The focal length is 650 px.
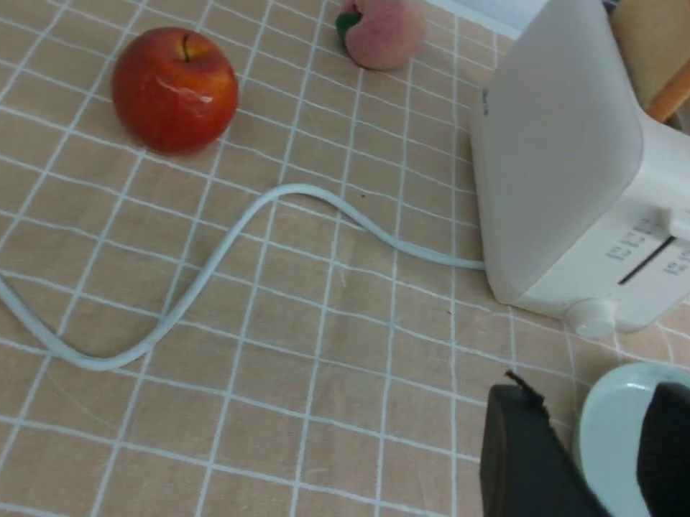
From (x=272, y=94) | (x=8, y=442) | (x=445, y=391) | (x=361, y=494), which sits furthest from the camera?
(x=272, y=94)

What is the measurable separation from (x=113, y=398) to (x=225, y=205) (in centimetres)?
15.7

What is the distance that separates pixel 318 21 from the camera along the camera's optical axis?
2.027 feet

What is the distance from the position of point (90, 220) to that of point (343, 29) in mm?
293

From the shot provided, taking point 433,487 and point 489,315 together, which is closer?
point 433,487

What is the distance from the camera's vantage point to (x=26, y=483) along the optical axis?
293mm

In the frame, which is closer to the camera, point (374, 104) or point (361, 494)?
point (361, 494)

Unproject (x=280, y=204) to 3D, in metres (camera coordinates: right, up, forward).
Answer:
(-0.046, 0.039, 0.464)

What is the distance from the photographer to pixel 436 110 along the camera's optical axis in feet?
2.03

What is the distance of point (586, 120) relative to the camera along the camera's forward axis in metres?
0.40

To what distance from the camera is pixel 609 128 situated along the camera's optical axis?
376 mm

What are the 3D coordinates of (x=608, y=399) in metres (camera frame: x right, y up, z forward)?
(0.185, -0.099, 0.458)

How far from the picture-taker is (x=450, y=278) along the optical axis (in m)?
0.49

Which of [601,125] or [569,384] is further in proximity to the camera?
[569,384]

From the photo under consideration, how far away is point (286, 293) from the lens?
0.42 metres

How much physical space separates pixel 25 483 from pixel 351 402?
0.18 m

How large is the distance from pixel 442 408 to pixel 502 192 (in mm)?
160

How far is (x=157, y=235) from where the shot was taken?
402 mm

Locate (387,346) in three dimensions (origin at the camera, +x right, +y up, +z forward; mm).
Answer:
(29, -59, 435)

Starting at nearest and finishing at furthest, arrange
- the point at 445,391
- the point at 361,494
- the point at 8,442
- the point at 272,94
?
the point at 8,442 < the point at 361,494 < the point at 445,391 < the point at 272,94

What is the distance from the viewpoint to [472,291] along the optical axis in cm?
49.5

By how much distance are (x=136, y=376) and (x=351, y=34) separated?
0.35 metres

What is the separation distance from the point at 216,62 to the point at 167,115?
4.7 cm
